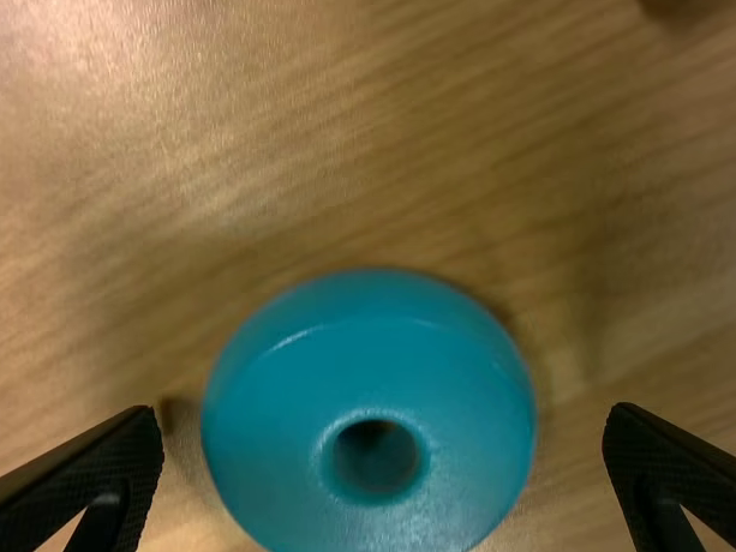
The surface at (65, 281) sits 9.1 cm from the camera.
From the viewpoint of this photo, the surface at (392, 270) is 9.0 cm away.
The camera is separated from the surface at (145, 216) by 8.7 cm.
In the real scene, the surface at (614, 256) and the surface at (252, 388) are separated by 7.3 cm, point to point.
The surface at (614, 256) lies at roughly 9.3 cm from the camera.
